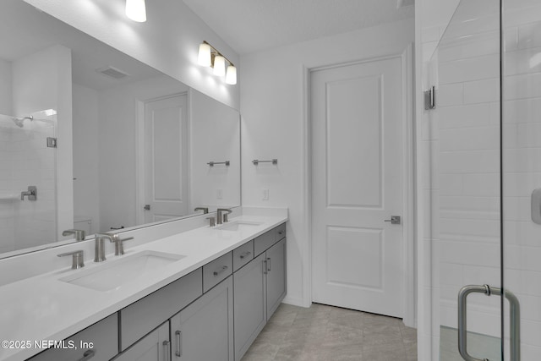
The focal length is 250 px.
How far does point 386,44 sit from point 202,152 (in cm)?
180

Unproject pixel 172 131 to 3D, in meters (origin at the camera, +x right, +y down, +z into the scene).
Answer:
(-0.70, -0.35, 1.80)

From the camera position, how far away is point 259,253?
6.20 ft

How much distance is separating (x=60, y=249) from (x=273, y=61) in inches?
88.3

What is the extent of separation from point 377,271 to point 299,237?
2.44 ft

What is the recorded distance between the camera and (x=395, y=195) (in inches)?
85.6

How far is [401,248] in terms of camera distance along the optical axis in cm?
215

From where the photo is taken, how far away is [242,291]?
5.31 ft

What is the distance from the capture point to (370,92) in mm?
2238

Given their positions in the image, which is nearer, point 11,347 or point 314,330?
point 11,347

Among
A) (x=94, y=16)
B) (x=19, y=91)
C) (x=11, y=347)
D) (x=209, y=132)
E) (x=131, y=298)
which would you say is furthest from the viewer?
(x=209, y=132)

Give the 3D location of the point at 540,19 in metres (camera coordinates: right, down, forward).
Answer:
(0.75, -0.45, 0.70)

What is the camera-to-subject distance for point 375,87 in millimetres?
2223

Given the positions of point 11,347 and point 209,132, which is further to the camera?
point 209,132

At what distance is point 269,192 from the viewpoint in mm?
2512

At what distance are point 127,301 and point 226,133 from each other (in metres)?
1.86

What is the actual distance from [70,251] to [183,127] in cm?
107

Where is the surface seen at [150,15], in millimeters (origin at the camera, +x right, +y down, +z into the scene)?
(-770, -1054, 1614)

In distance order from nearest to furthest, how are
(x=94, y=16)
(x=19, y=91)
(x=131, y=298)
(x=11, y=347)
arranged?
(x=11, y=347), (x=131, y=298), (x=19, y=91), (x=94, y=16)

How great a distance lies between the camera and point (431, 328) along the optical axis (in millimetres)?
1321

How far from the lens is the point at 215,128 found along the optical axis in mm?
2293

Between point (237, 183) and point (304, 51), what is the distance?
143cm

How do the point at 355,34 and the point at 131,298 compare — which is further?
the point at 355,34
